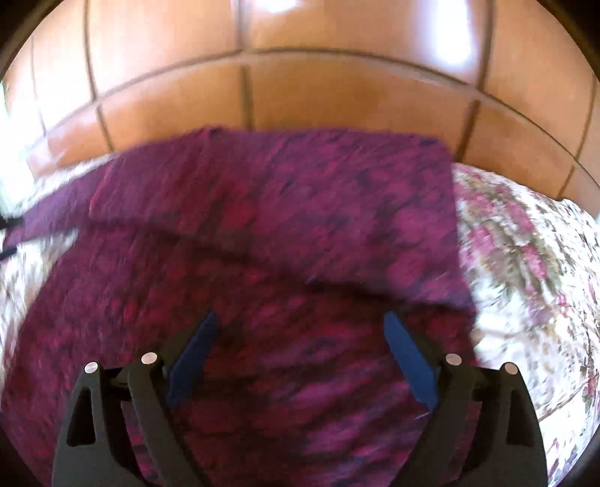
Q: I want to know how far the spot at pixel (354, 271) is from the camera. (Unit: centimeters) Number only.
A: 14.1
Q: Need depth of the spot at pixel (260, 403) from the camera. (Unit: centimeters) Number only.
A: 9.5
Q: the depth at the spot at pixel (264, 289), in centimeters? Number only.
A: 13.8
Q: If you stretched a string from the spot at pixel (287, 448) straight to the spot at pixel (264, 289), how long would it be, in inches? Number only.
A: 3.7
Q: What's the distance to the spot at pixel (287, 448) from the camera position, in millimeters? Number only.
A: 80
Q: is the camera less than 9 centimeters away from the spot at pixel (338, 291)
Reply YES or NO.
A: NO
